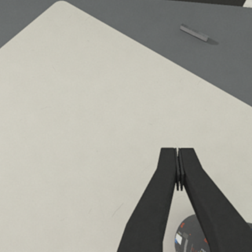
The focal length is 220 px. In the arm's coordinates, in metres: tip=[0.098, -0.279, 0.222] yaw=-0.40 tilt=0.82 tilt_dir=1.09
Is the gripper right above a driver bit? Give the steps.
Driver bit: at (194, 32)
Where the gripper would land if lowered vertically: (158, 177)
Gap right in the picture: about 0.049 m
Gap up in the picture: about 0.200 m
Picture right, in the arm's axes = (cos(yaw), sin(yaw)) = (cos(-0.40), sin(-0.40)) = (0.921, -0.389)
Picture up, in the arm's axes = (-sin(yaw), cos(yaw)) = (0.389, 0.921)
Move = gap right * picture right + gap up * picture up = 0.049 * (0.921, -0.389) + 0.200 * (0.389, 0.921) = (0.123, 0.165) m
New position = tip + move = (0.098, -0.279) + (0.123, 0.165) = (0.221, -0.114) m
Distance to move = sqrt(0.123^2 + 0.165^2) = 0.206 m
Lined up (within 0.02 m)? 0.206 >= 0.02, so no
